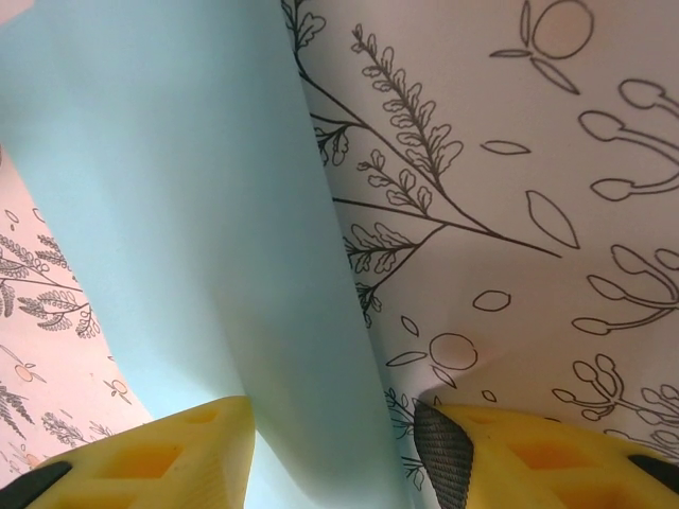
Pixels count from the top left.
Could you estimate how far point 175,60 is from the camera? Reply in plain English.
Measured from the camera, point 175,60 is 70 mm away.
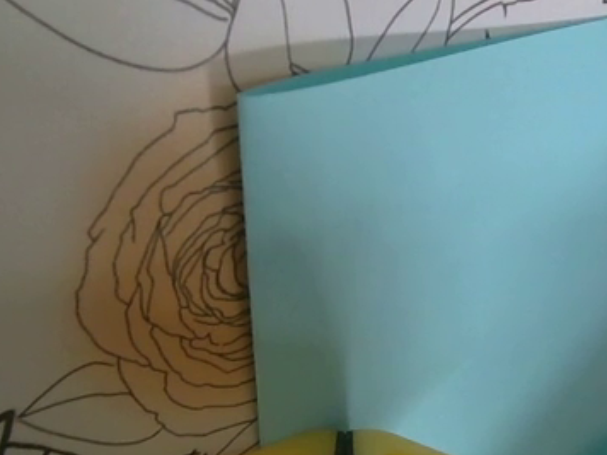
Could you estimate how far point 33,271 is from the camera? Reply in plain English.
Measured from the camera, point 33,271 is 63 mm away.
